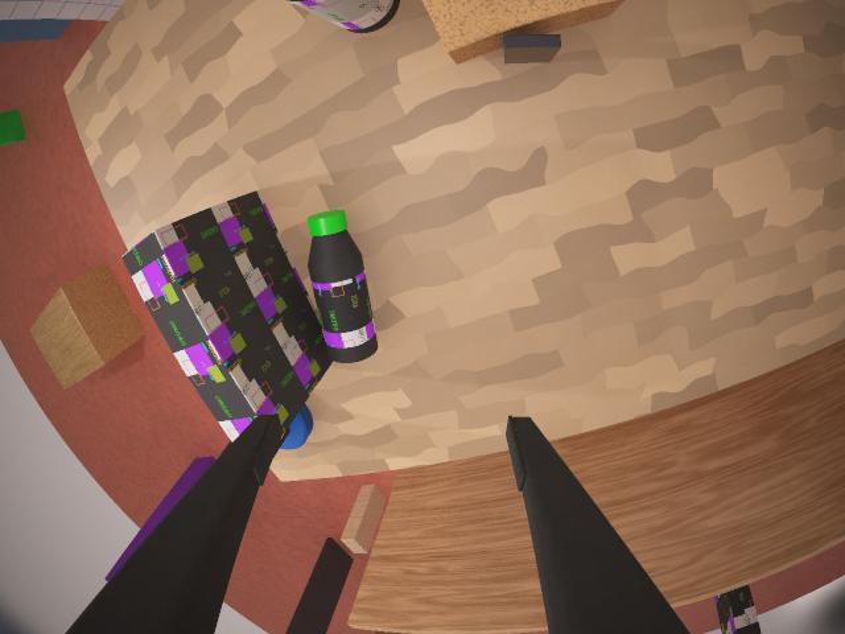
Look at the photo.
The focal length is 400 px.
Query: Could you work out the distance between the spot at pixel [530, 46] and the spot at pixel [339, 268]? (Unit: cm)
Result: 20.1
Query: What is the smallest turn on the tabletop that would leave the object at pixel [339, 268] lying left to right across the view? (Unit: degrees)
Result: 84
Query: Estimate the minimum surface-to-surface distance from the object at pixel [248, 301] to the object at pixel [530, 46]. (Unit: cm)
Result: 22.6
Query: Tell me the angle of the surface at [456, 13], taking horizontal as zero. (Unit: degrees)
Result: 0
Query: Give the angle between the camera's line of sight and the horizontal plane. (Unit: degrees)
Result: 61
